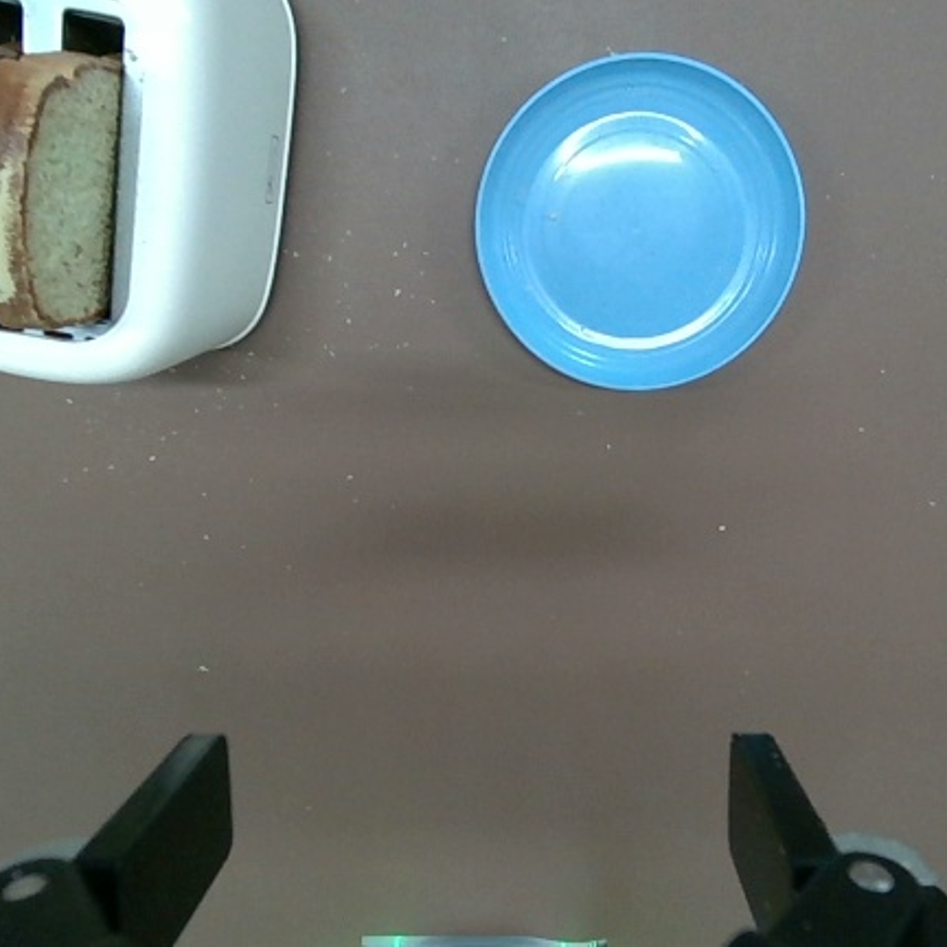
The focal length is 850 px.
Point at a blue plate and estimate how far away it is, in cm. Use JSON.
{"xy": [643, 202], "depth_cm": 52.3}
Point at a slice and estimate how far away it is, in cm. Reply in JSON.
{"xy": [49, 112], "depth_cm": 30.5}
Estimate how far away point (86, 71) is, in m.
0.33
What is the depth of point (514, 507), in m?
0.58
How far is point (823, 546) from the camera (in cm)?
59.4
